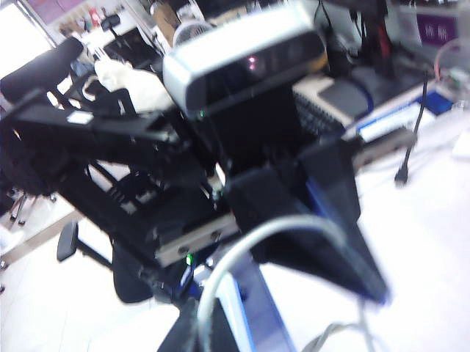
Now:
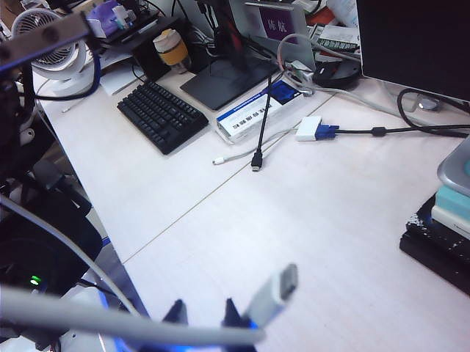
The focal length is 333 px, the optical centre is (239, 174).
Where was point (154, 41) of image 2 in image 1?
hidden
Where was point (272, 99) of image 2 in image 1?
[425, 110]
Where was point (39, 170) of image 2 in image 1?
hidden
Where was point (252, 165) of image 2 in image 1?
[396, 180]
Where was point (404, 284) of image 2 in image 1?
out of view
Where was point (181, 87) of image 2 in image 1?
[318, 93]
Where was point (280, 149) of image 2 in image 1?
[430, 166]
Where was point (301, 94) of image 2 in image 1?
[460, 106]
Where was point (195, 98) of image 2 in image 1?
[333, 105]
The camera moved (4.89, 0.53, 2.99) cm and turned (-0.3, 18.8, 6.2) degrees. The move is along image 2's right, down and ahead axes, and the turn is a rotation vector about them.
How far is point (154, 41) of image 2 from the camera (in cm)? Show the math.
Match in image 1: hidden, so can't triangulate
Depth by eye ≈ 104.4 cm
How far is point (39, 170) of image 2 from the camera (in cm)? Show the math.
Match in image 1: hidden, so can't triangulate
Depth by eye ≈ 125.9 cm
